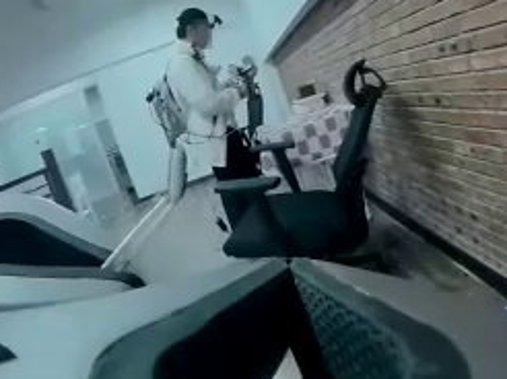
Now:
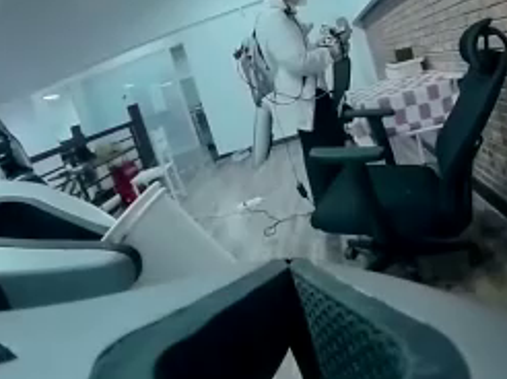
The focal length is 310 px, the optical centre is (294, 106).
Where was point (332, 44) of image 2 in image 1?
[240, 83]
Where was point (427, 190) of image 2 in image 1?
[326, 211]
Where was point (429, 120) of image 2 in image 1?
[329, 149]
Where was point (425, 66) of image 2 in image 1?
[327, 101]
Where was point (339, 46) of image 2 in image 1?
[246, 85]
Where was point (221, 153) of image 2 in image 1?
[141, 196]
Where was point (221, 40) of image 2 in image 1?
[133, 82]
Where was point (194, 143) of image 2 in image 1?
[113, 187]
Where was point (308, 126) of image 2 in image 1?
[221, 163]
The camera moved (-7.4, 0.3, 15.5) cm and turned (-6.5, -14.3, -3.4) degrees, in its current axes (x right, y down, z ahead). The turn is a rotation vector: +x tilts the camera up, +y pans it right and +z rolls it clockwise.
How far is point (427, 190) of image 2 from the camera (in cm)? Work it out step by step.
In image 1: (326, 211)
Lens distortion: too large to triangulate
Depth by eye: about 114.0 cm
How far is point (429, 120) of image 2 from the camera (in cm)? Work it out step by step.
In image 1: (329, 149)
Lens distortion: too large to triangulate
Depth by eye: about 157.5 cm
